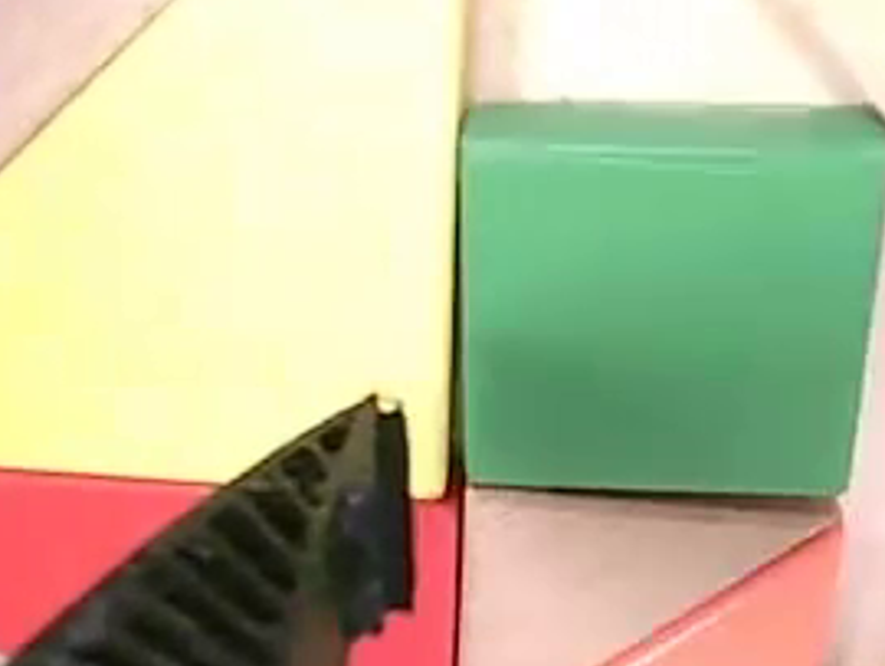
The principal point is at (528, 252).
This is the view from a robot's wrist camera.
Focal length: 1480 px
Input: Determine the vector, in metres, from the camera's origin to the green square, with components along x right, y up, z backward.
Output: (0.012, -0.001, -0.131)
